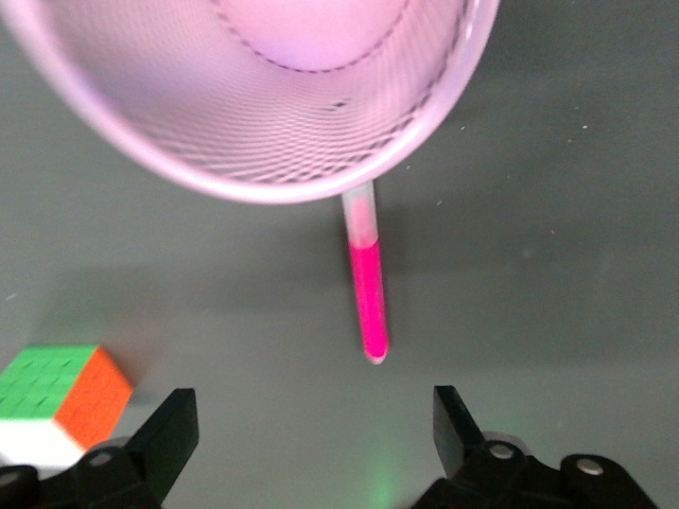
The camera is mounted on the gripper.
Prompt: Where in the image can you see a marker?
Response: (369, 300)

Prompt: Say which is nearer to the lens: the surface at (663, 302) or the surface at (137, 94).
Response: surface at (137, 94)

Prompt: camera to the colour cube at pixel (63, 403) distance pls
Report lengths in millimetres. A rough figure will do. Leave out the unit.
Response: 264

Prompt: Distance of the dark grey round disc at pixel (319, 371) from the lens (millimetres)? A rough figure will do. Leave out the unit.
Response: not visible

